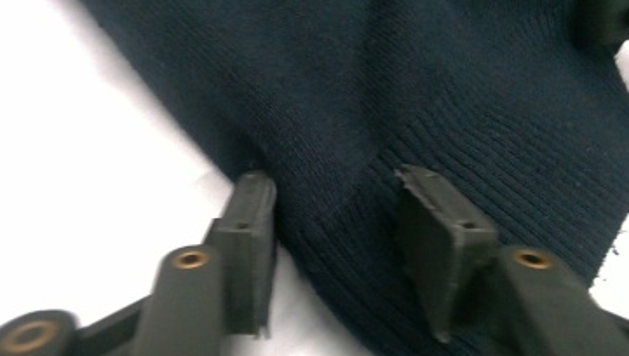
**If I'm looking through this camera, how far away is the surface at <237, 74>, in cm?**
About 10.8 cm.

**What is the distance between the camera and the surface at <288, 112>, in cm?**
Roughly 10.7 cm.

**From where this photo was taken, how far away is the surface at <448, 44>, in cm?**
I'd estimate 16.3 cm.

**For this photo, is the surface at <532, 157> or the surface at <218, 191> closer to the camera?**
It's the surface at <218, 191>.

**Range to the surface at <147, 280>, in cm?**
Its depth is about 10.5 cm.

